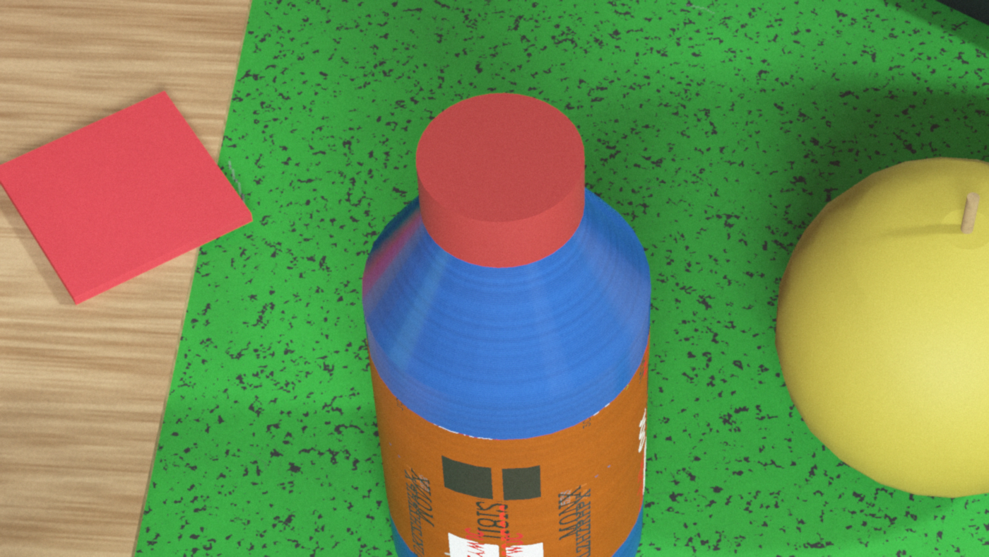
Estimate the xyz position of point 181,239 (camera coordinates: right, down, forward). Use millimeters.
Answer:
(-74, -9, 558)

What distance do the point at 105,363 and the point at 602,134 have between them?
0.14 meters

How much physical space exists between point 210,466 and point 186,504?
1.1cm

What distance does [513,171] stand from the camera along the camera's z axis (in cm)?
41.5

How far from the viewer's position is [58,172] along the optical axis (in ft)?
1.88

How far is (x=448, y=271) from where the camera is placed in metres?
0.42

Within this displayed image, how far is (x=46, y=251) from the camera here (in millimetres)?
557

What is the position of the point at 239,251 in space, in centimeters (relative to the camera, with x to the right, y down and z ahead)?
(-6.1, -0.6, 56.2)

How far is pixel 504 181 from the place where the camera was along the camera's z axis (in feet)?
1.36

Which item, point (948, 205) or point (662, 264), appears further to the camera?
point (662, 264)

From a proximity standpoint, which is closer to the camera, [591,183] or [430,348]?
[430,348]

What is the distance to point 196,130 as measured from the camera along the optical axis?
0.58m

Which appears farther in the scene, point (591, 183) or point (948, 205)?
point (591, 183)

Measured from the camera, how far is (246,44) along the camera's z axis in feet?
1.98

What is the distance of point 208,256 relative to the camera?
0.56m

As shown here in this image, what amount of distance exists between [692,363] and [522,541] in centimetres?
8.6

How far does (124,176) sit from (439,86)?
0.271ft

